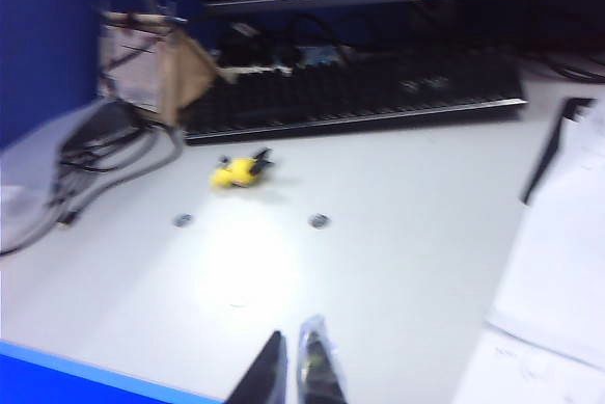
**Question:** Give me the depth of the doll @ (241, 171). Measure in centimeters.
**Answer:** 51.7 centimetres.

**Question:** In the photo, does the doll @ (241, 171) appear to the left of the hand? Write 1 for yes and 0 for no.
**Answer:** 1

